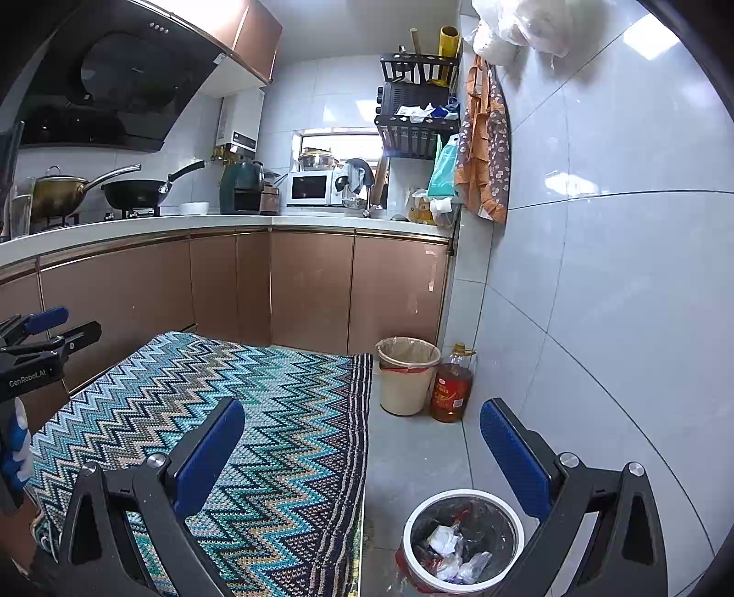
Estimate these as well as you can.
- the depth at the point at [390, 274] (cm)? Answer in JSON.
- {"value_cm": 132.7}
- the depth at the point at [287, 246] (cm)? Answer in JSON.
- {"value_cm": 137.3}
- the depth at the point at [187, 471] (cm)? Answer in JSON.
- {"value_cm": 6.3}
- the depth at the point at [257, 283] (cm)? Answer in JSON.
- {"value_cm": 132.0}
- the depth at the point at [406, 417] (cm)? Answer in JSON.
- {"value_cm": 118.0}
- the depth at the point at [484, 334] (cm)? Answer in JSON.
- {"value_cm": 104.6}
